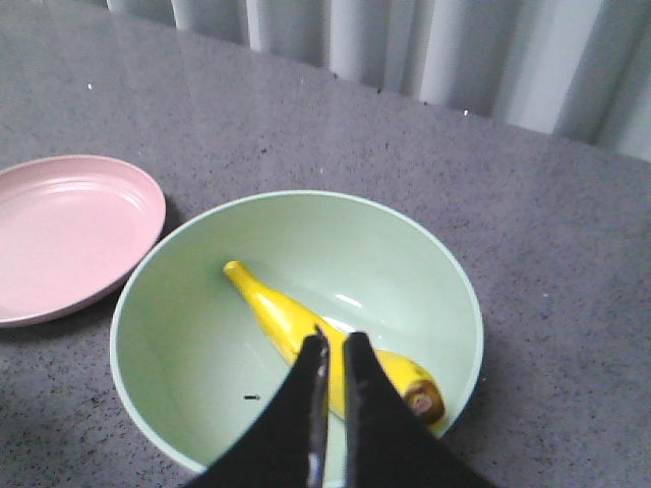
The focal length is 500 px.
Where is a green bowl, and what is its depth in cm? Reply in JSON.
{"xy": [190, 350], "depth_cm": 31.5}
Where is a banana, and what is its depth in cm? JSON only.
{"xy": [288, 320], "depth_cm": 31.7}
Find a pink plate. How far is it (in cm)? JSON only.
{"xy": [82, 218], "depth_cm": 45.5}
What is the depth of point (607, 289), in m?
0.408
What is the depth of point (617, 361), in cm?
35.8
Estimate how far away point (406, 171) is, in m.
0.523
